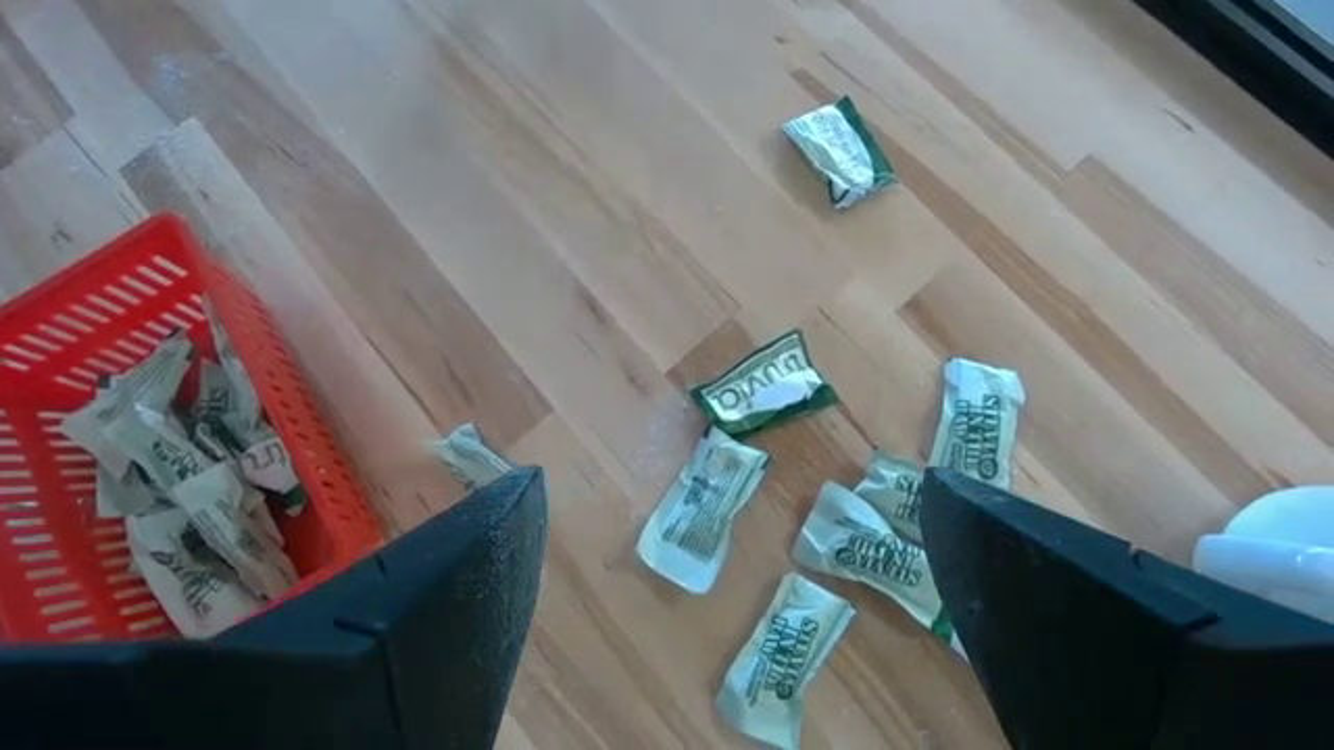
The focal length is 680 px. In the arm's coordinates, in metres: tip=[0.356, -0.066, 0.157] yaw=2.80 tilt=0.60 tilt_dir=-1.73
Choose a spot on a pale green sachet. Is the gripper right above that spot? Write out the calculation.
Pale green sachet: pixel (772, 388)
Going straight down, the gripper lands at: (753, 516)
Offset right in the picture ≈ 0.009 m
Offset up in the picture ≈ 0.050 m
Picture right, in the arm's axes = (cos(yaw), sin(yaw)) = (cos(2.80), sin(2.80)) = (-0.942, 0.335)
Picture up, in the arm's axes = (-sin(yaw), cos(yaw)) = (-0.335, -0.942)
Move = offset right × picture right + offset up × picture up = 0.009 × (-0.942, 0.335) + 0.050 × (-0.335, -0.942) = (-0.025, -0.044) m
Target = tip + move = (0.356, -0.066) + (-0.025, -0.044) = (0.331, -0.110) m
Length of the move = √((-0.025)² + (-0.044)²) = 0.051 m
Lined up (within 0.02 m)? 0.051 ≥ 0.02, so no
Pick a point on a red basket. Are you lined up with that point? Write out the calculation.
Red basket: pixel (86, 323)
Going straight down, the gripper lands at: (753, 516)
Offset right in the picture ≈ -0.260 m
Offset up in the picture ≈ 0.072 m
Picture right, in the arm's axes = (cos(yaw), sin(yaw)) = (cos(2.80), sin(2.80)) = (-0.942, 0.335)
Picture up, in the arm's axes = (-sin(yaw), cos(yaw)) = (-0.335, -0.942)
Move = offset right × picture right + offset up × picture up = -0.260 × (-0.942, 0.335) + 0.072 × (-0.335, -0.942) = (0.221, -0.155) m
Target = tip + move = (0.356, -0.066) + (0.221, -0.155) = (0.577, -0.221) m
Length of the move = √(0.221² + (-0.155)²) = 0.270 m
Lined up (within 0.02 m)? 0.270 ≥ 0.02, so no
